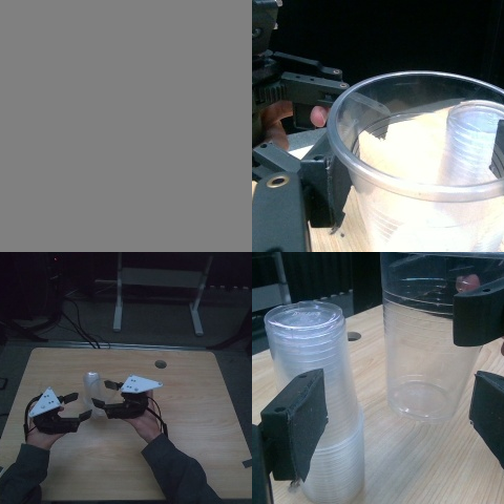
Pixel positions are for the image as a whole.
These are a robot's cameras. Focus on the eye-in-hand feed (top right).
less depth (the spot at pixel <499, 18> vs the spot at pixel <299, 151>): spot at pixel <299, 151>
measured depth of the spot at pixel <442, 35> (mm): 1063
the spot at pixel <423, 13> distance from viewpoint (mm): 960
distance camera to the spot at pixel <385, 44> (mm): 941
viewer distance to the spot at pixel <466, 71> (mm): 1261
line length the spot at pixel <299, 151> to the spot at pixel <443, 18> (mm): 917
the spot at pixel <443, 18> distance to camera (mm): 1023
